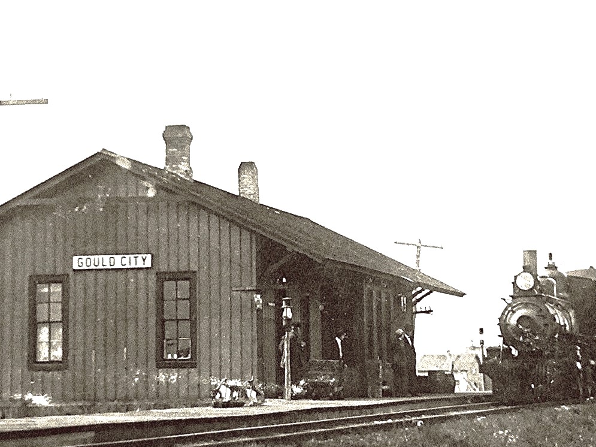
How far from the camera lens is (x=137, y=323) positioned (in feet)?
58.9

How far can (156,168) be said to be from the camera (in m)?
20.8

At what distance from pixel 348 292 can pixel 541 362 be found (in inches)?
163

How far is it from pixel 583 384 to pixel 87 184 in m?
10.4

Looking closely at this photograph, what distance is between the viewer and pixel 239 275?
17793 millimetres

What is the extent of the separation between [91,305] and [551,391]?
8.91 meters

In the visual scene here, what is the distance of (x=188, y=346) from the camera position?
17902mm

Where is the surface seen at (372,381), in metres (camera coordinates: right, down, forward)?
(1.57, 3.34, 20.59)

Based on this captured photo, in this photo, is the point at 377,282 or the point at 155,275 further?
the point at 377,282

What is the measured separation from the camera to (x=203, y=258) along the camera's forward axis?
17979 millimetres

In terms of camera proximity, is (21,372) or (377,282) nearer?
(21,372)

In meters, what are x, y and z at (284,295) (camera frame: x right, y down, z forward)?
(-0.25, 1.37, 18.53)

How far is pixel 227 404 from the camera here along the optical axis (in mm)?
15695

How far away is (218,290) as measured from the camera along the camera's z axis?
703 inches

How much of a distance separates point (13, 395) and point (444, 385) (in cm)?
1076

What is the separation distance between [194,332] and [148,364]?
1.02 m

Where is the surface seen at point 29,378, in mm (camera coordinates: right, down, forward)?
(-5044, 2915, 18336)

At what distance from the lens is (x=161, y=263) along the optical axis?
18044 mm

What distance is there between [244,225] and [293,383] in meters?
3.11

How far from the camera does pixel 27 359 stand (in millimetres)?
18332
